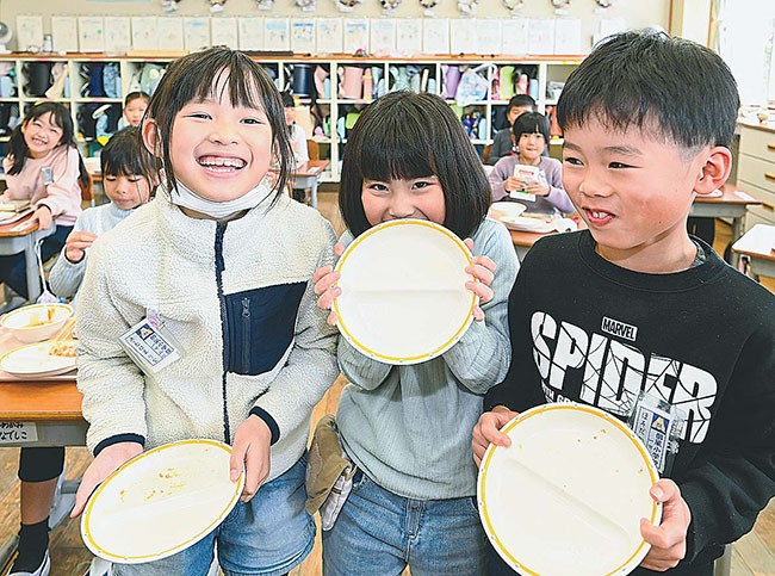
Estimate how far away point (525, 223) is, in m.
3.367
